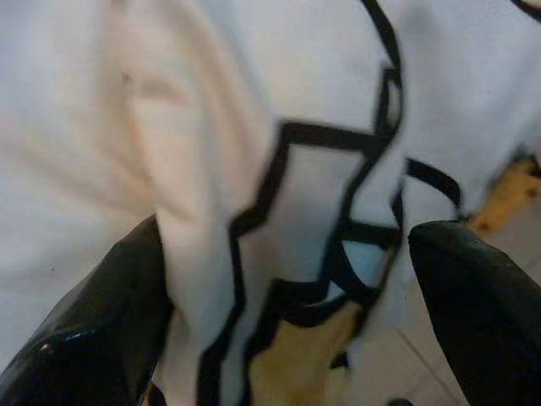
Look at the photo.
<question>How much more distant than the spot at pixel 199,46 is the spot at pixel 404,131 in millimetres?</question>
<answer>In this image, the spot at pixel 404,131 is behind the spot at pixel 199,46 by roughly 27 millimetres.</answer>
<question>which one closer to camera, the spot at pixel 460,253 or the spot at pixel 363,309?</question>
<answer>Of the spot at pixel 460,253 and the spot at pixel 363,309, nearest the camera position is the spot at pixel 460,253.</answer>
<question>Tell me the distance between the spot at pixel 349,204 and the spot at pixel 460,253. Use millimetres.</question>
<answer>The vector from the spot at pixel 349,204 to the spot at pixel 460,253 has a length of 29 millimetres.</answer>
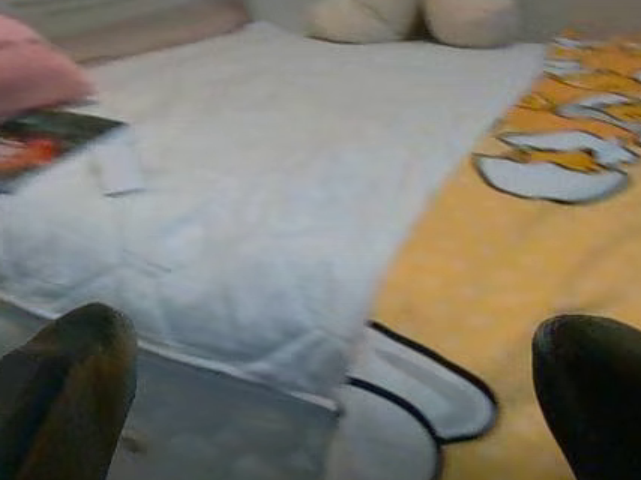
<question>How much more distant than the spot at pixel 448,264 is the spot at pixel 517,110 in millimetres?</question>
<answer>In this image, the spot at pixel 517,110 is behind the spot at pixel 448,264 by roughly 338 millimetres.</answer>
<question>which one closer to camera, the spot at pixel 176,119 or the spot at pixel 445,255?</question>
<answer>Of the spot at pixel 176,119 and the spot at pixel 445,255, nearest the camera position is the spot at pixel 445,255.</answer>
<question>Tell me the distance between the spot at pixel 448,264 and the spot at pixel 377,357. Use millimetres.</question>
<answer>The vector from the spot at pixel 448,264 to the spot at pixel 377,357 has a length of 95 millimetres.</answer>
